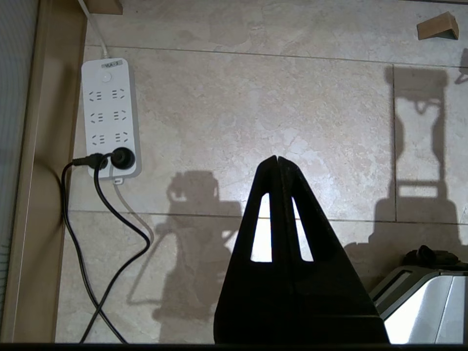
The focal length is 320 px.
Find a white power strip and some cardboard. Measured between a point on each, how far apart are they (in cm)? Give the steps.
White power strip: pixel (110, 110), depth ≈ 58.7 cm
Cardboard: pixel (439, 26), depth ≈ 64.0 cm
Difference across the image ≈ 67.2 cm
Depth difference = 64.0 - 58.7 = 5.3 cm
Straight-line distance = √(difference across the image² + depth difference²) = √(67.2² + 5.3²) = 67.4 cm
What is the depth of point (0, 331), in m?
0.468
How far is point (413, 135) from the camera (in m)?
0.646
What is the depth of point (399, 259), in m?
0.618
